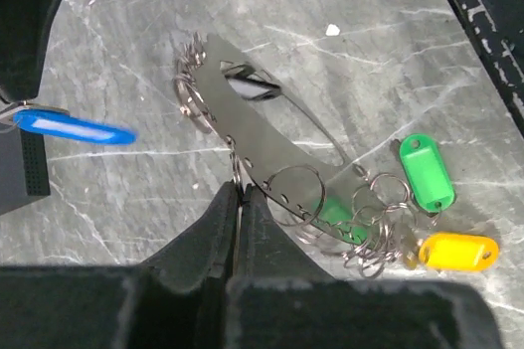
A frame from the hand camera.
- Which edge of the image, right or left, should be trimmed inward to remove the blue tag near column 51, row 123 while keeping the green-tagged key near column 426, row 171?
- Left.
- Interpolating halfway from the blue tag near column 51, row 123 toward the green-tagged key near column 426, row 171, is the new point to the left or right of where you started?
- Right.
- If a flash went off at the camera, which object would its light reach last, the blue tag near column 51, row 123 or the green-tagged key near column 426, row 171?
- The green-tagged key.
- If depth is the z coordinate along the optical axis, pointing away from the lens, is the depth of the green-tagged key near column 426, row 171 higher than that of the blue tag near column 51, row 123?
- Yes.
